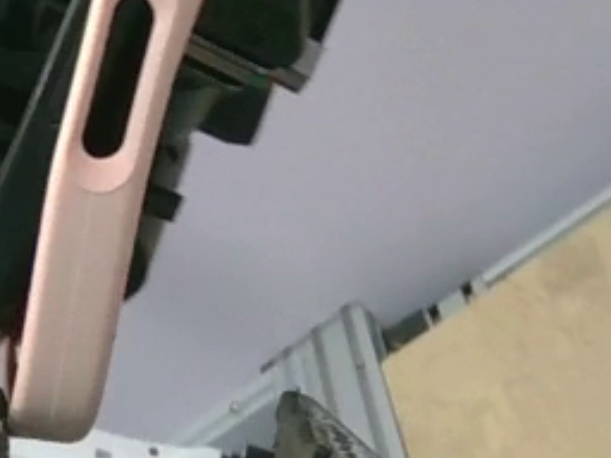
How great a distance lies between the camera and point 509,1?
0.719 m

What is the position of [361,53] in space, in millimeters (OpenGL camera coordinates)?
(35, 119, -728)

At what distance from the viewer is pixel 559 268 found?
72.2 cm

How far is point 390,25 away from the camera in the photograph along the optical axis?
0.719 m

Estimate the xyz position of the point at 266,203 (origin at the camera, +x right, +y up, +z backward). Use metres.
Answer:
(-0.032, 0.018, -0.779)

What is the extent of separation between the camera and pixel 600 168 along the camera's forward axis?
789 millimetres

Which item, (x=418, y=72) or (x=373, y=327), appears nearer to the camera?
(x=418, y=72)

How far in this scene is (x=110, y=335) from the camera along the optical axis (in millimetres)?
132

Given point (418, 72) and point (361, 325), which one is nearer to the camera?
point (418, 72)

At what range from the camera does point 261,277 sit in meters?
0.813

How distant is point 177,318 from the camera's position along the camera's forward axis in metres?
0.828

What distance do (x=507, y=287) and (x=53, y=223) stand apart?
639 mm

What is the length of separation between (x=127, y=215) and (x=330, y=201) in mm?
657

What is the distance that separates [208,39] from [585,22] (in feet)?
1.873

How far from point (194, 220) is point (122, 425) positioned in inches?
8.44

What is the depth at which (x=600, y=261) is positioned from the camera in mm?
702

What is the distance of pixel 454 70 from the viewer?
0.740 m

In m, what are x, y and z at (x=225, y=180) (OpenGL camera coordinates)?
(-0.061, 0.035, -0.768)

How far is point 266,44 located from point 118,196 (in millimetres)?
85

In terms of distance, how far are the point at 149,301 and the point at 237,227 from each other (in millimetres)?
98
